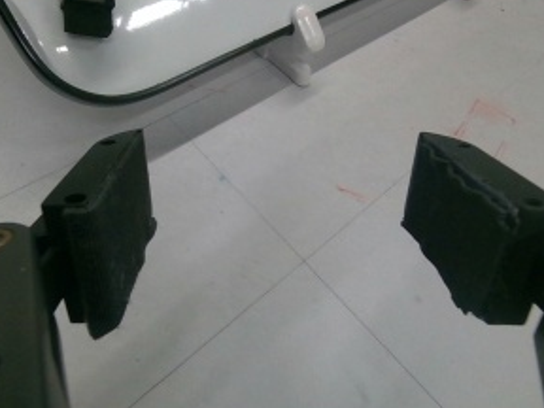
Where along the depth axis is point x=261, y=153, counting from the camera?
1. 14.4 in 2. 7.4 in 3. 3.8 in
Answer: 2. 7.4 in
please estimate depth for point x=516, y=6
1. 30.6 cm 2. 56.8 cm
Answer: 1. 30.6 cm
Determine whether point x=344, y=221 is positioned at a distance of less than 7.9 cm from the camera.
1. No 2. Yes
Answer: 1. No
